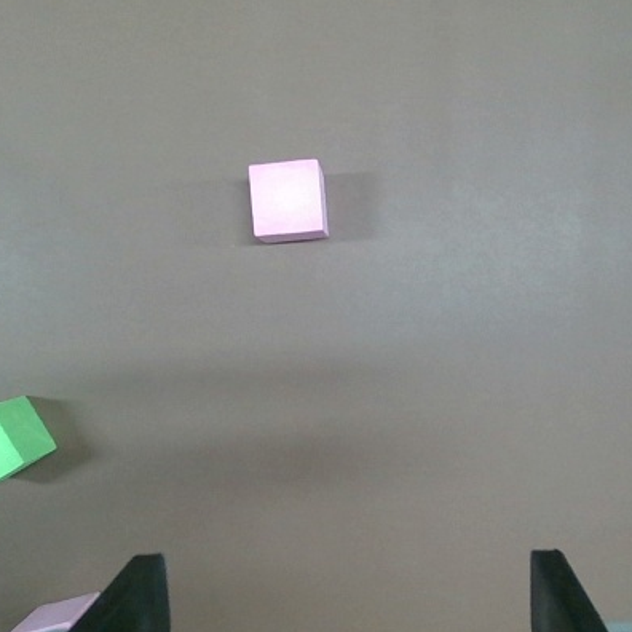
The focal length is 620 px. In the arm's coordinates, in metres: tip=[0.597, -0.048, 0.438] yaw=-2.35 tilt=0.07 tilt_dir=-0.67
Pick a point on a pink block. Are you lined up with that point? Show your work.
Pink block: pixel (286, 189)
Going straight down, the gripper lands at: (380, 375)
Offset right in the image ≈ -0.077 m
Offset up in the image ≈ 0.169 m
Image right, in the arm's axes = (cos(yaw), sin(yaw)) = (cos(-2.35), sin(-2.35)) = (-0.703, -0.711)
Image up, in the arm's axes = (-sin(yaw), cos(yaw)) = (0.711, -0.703)
Move = offset right * image right + offset up * image up = -0.077 * (-0.703, -0.711) + 0.169 * (0.711, -0.703) = (0.174, -0.064) m
Goal = tip + move = (0.597, -0.048) + (0.174, -0.064) = (0.771, -0.112) m
Distance to move = sqrt(0.174^2 + (-0.064)^2) = 0.185 m
Lined up (within 0.02 m)? 0.185 >= 0.02, so no
